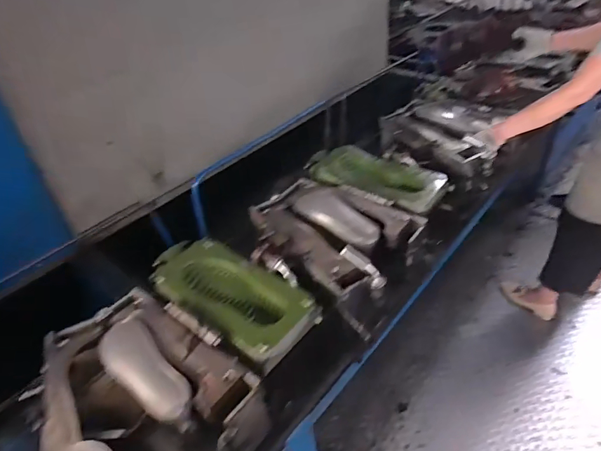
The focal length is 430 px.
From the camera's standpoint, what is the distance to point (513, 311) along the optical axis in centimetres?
177.8

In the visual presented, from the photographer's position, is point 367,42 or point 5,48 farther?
point 367,42

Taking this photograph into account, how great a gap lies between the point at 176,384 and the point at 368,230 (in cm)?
55.8

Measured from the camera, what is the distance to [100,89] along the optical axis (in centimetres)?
142.4

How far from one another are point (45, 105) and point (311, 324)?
1.072 metres

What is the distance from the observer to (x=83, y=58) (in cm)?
135.4

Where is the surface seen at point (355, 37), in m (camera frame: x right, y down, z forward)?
(0.285, -0.977, 2.216)

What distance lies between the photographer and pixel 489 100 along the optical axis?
147.8cm

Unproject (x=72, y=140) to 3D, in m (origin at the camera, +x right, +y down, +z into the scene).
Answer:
(-0.740, -0.278, 1.389)

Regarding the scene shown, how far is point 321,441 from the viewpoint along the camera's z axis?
1434mm

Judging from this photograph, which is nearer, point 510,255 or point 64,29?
point 64,29

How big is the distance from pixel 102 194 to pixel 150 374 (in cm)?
94.1

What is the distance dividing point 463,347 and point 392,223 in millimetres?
871

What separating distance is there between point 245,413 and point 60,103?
3.729ft

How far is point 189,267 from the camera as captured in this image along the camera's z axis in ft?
3.181

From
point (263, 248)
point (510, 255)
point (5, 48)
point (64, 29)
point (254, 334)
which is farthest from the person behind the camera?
point (510, 255)

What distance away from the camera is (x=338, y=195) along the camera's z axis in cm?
112.0

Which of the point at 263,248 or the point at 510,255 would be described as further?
the point at 510,255

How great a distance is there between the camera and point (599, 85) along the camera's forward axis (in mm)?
1228

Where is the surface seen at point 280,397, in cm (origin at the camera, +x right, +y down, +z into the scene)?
(-4.0, 34.1, 84.8)

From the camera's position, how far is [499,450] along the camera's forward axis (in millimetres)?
1410

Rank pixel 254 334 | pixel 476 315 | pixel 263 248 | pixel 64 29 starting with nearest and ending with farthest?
pixel 254 334 → pixel 263 248 → pixel 64 29 → pixel 476 315

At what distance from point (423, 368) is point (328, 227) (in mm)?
847
